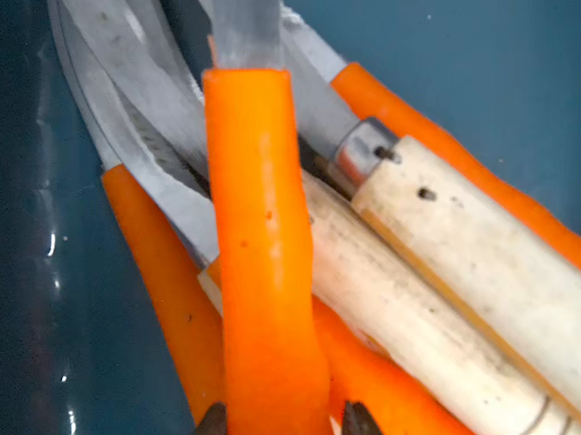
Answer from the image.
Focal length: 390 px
1. Which ways, and how much each, should the gripper shift so its fingertips land on the pale wooden handle seen at (363, 281)?
1: right 1.9 cm, up 2.9 cm and forward 1.1 cm 2: right 1.9 cm, down 2.9 cm and forward 1.1 cm
1: right 1.9 cm, up 2.9 cm and forward 1.1 cm
2. Which ways, and how much each, should the gripper shift so its fingertips land on the orange handle seen at (366, 94)?
1: left 2.2 cm, up 6.4 cm and forward 4.4 cm 2: left 2.2 cm, down 6.4 cm and forward 4.4 cm 3: right 2.2 cm, up 6.4 cm and forward 4.4 cm 4: right 2.2 cm, down 6.4 cm and forward 4.4 cm
3: right 2.2 cm, up 6.4 cm and forward 4.4 cm
3. Which ways, and how much each, should the gripper shift so its fingertips land on the long blade seen at (102, 18)?
1: left 5.2 cm, down 8.1 cm and forward 5.7 cm 2: left 5.2 cm, up 8.1 cm and forward 5.7 cm 3: right 5.2 cm, down 8.1 cm and forward 5.7 cm 4: right 5.2 cm, up 8.1 cm and forward 5.7 cm
2: left 5.2 cm, up 8.1 cm and forward 5.7 cm
